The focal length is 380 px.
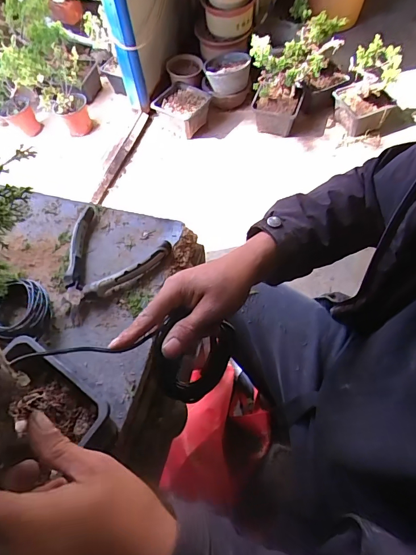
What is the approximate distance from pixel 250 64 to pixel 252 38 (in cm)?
9.9

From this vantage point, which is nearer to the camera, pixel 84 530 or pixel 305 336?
pixel 84 530

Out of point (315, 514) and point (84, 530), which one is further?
point (315, 514)

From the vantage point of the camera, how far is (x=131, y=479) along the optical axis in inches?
10.04

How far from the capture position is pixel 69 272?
46.0 cm

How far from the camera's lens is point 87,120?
1549 mm

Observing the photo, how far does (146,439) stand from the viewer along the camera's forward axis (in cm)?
44.1

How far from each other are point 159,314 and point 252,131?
1.35m

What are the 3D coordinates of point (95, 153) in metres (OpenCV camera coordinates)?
(-0.487, -0.537, 1.662)

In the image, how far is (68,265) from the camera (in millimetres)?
486

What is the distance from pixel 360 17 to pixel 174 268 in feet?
7.34

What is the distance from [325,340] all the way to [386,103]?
1.24 m

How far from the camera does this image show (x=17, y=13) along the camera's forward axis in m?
1.62

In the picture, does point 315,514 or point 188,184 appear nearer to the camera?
point 315,514

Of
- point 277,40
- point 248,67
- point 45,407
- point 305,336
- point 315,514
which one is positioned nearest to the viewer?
point 45,407

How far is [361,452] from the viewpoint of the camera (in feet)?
1.07

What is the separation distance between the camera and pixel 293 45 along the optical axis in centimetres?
145.4

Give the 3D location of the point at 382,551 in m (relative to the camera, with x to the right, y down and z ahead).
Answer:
(0.120, 0.189, 0.265)

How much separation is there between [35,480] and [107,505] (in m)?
0.08

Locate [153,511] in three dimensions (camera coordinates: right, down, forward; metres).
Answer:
(-0.035, 0.150, 0.246)

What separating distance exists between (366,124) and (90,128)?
1.09 meters

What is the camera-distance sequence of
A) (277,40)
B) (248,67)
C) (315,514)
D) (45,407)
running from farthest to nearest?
(277,40) → (248,67) → (315,514) → (45,407)

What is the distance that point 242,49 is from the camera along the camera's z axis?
5.449 ft
